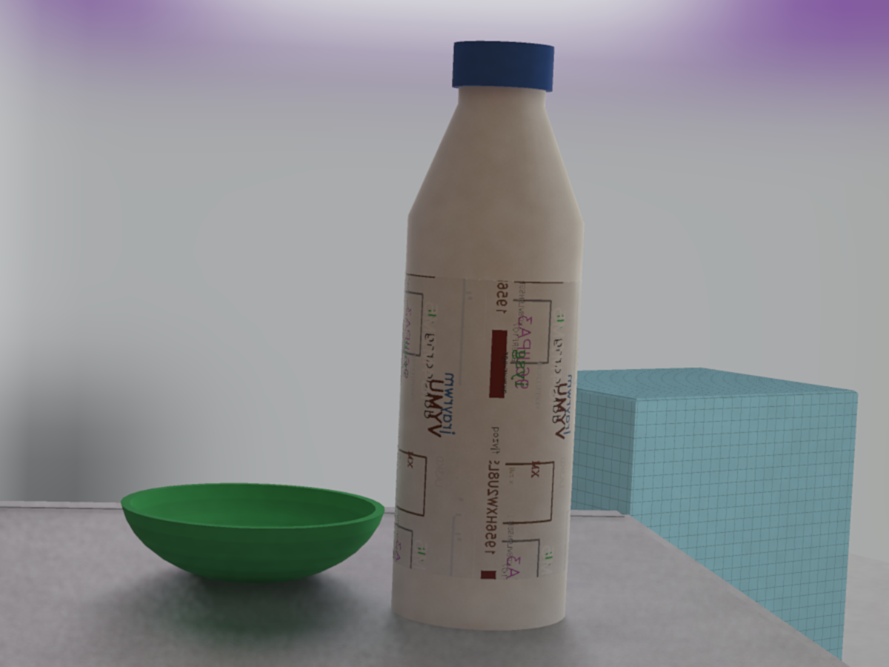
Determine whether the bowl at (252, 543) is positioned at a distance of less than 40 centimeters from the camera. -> no
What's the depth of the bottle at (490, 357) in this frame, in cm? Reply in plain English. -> Its depth is about 53.6 centimeters.
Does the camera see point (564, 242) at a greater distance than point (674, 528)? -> no
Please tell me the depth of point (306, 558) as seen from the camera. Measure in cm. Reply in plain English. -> Estimated at 57.8 centimeters.
